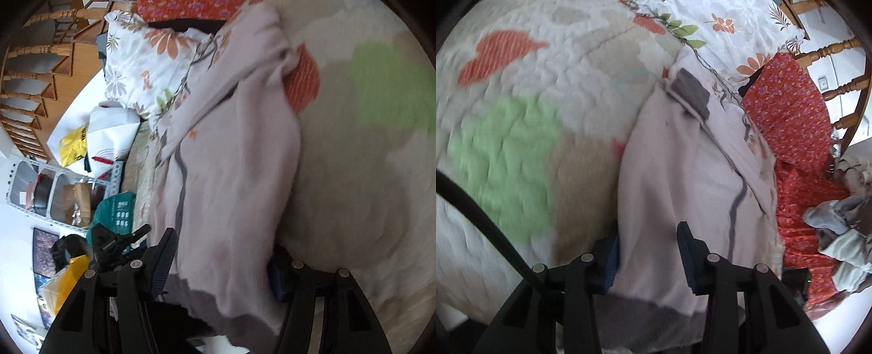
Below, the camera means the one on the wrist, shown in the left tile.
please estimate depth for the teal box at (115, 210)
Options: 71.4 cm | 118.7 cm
71.4 cm
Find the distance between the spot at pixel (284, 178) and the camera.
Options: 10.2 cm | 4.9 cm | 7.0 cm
10.2 cm
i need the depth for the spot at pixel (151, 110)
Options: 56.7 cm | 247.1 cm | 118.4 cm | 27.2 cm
56.7 cm
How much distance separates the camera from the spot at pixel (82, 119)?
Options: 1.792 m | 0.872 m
0.872 m
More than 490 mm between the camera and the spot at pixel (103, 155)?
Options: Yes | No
Yes
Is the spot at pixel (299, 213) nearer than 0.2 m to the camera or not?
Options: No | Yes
Yes
